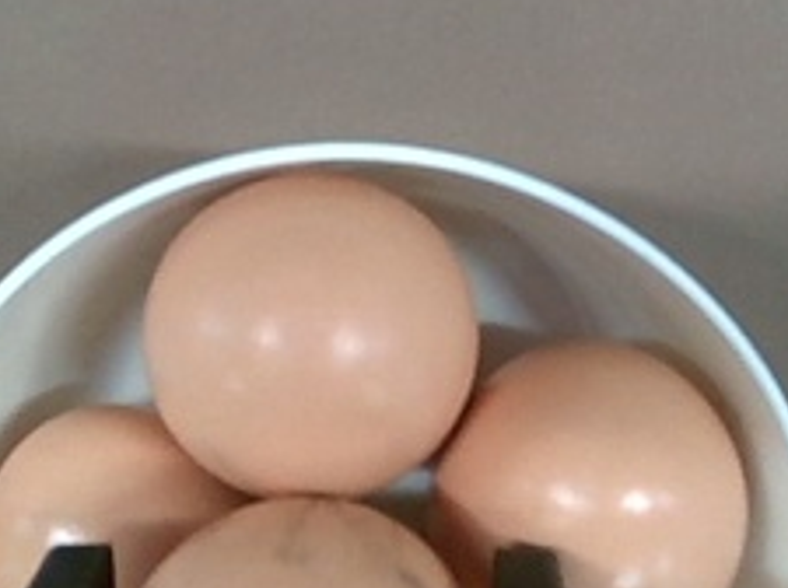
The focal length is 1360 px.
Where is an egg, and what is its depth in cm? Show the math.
Position in the image: (306, 327)
Endpoints: (145, 334), (478, 334)
Apparent span = 478 - 145 = 333 px
Physical span: about 3.9 cm
Distance = focal length * physical span / apparent span = 1360 * 3.9 / 333 = 15.9 cm
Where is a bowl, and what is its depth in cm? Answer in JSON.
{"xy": [555, 267], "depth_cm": 19.4}
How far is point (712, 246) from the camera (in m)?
0.204
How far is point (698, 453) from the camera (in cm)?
16.4
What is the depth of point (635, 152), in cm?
20.2
